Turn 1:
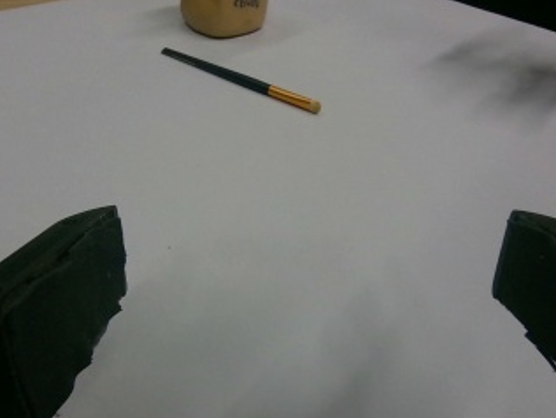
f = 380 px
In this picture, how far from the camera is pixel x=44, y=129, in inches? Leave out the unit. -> 9.2
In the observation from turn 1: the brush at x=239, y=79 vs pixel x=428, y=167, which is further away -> brush at x=239, y=79
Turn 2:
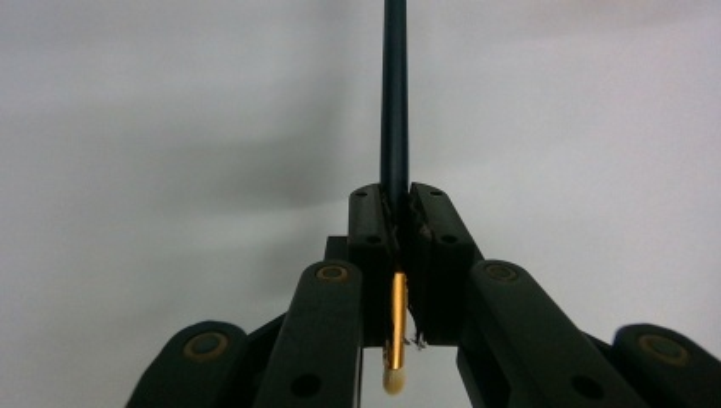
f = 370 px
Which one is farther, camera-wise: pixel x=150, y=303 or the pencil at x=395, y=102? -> pixel x=150, y=303
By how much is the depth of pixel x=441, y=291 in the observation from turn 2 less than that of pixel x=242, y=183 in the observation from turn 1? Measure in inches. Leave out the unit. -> 5.7
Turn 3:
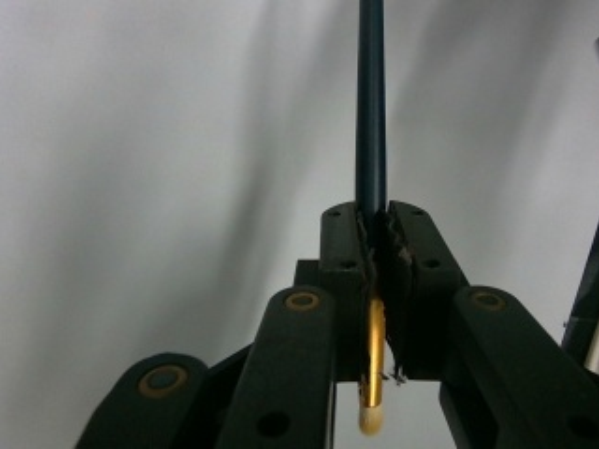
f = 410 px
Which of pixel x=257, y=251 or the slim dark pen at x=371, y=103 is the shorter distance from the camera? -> slim dark pen at x=371, y=103
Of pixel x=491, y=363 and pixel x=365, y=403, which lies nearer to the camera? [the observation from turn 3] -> pixel x=491, y=363
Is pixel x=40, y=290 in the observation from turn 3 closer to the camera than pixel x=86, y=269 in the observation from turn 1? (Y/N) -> N
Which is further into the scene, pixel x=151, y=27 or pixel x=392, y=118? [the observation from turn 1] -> pixel x=151, y=27
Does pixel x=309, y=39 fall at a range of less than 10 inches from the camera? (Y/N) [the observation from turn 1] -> N
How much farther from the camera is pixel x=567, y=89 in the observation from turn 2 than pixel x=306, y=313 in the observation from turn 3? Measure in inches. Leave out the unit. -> 3.7
